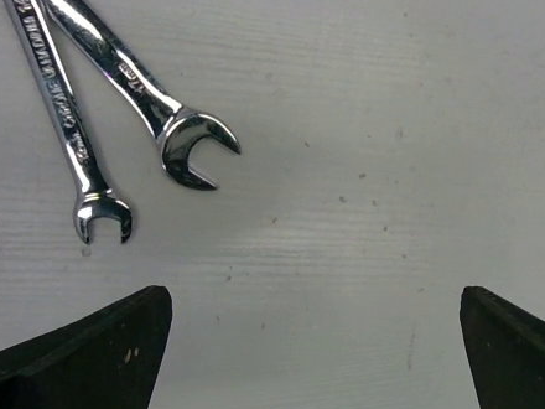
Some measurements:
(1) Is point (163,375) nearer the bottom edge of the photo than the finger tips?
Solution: yes
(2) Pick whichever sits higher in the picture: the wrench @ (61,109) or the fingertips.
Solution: the wrench @ (61,109)
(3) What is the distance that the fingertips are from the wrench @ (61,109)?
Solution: 0.131 m
